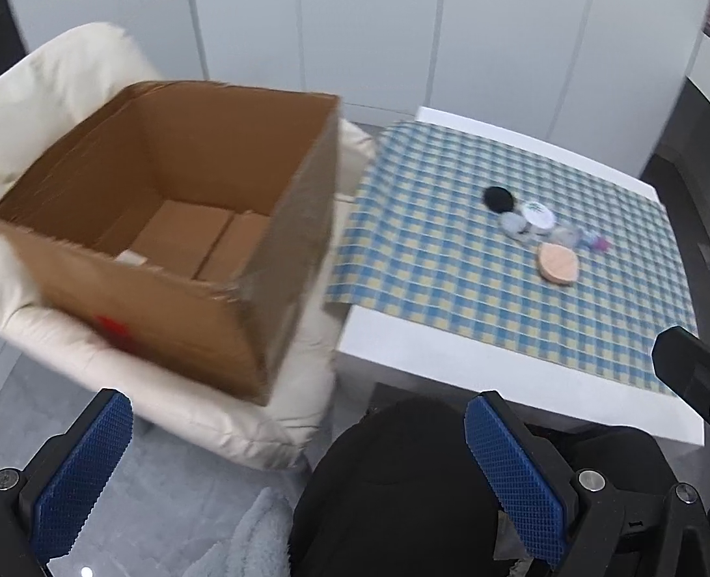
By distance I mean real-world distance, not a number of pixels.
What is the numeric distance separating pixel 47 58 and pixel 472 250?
0.698 metres

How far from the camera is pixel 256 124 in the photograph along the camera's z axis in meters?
0.456

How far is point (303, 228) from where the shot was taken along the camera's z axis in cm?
37.9

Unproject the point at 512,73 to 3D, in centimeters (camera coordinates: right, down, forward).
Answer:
(56.2, -71.5, 115.4)

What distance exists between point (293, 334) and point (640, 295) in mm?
521

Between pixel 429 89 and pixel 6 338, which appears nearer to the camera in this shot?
pixel 6 338

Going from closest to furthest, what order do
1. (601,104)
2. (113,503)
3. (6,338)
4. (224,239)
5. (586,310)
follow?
(6,338) < (586,310) < (224,239) < (113,503) < (601,104)

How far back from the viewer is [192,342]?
34.2 centimetres

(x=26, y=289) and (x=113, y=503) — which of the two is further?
(x=113, y=503)

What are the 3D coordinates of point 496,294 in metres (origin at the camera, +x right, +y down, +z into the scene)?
(0.180, 0.008, 0.488)

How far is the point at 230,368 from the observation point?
0.366 metres

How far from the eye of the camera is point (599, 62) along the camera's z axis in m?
1.002

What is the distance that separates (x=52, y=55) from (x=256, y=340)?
0.552m

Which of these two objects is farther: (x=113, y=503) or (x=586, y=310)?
(x=113, y=503)

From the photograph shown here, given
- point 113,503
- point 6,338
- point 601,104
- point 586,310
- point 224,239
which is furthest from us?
point 601,104

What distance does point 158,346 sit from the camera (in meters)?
0.372

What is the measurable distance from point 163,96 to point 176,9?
104.6cm

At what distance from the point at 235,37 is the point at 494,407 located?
1.591 m

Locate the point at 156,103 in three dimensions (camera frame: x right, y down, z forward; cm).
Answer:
(-26.1, -25.2, 45.2)

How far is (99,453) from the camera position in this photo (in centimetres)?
7.7

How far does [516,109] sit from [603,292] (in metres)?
1.014

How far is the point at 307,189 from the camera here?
1.163ft

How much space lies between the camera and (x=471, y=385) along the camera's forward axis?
418mm
